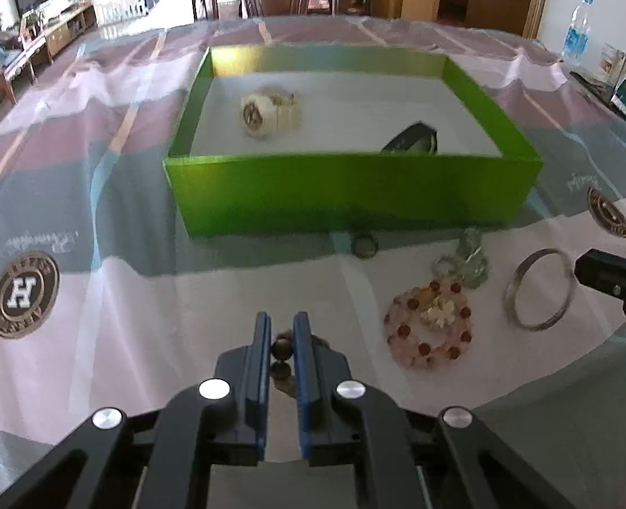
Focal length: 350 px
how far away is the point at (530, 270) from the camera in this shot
Roughly 9.7 inches
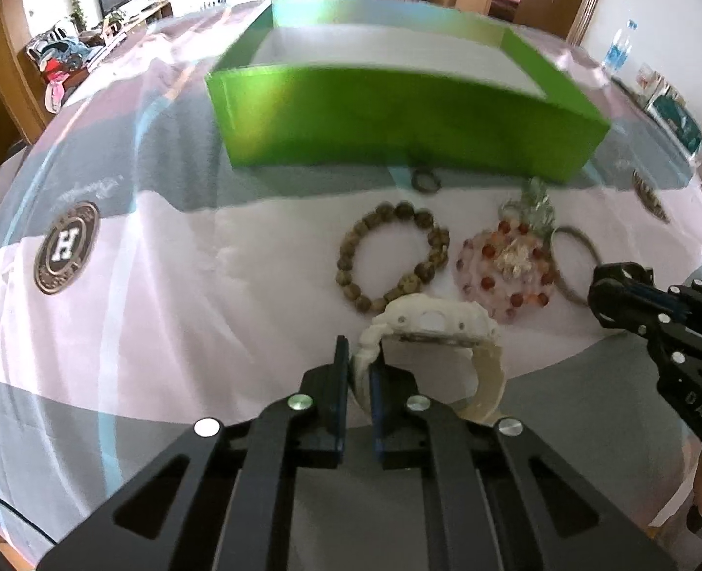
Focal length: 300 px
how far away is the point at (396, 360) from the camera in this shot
Roughly 5.4 inches
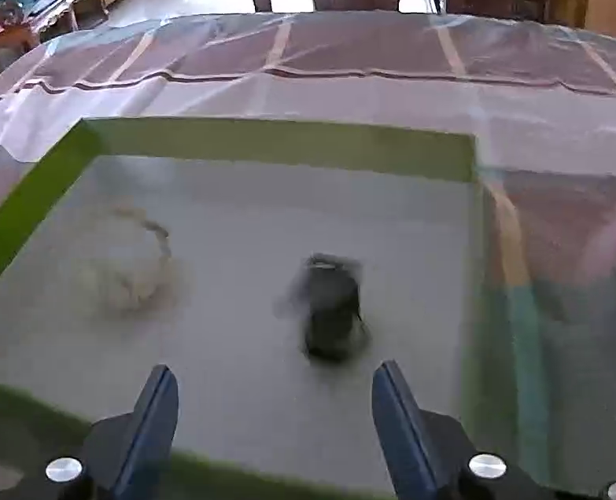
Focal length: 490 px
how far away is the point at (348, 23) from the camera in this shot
Roughly 23.1 inches
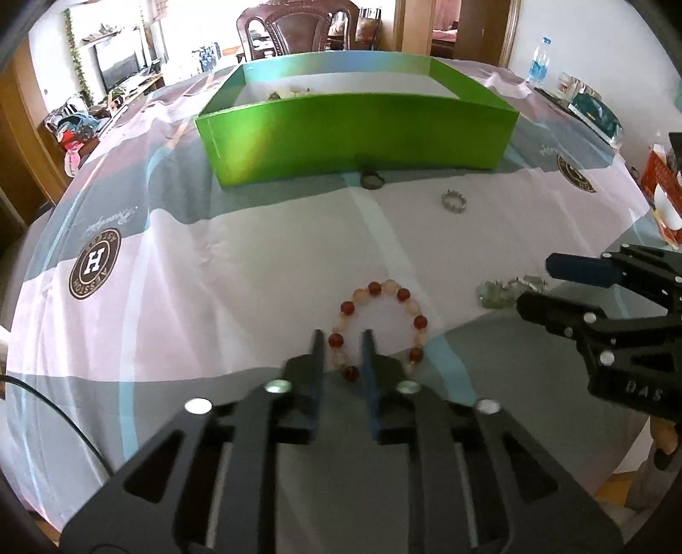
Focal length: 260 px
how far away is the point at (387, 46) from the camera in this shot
Roughly 65.9 inches
